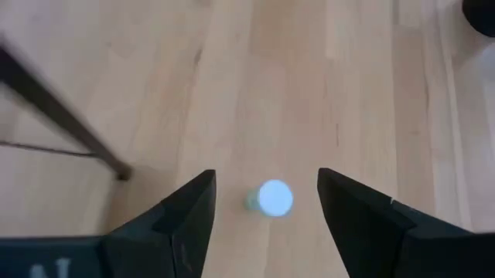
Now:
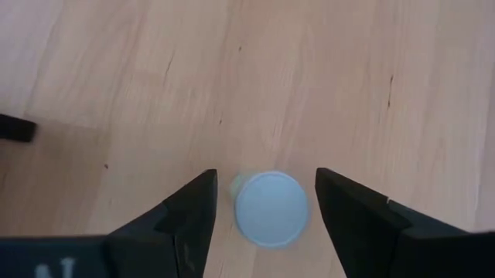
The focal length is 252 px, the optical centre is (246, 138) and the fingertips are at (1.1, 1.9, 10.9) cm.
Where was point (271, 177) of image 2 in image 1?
[272, 183]
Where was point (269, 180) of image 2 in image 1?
[272, 184]
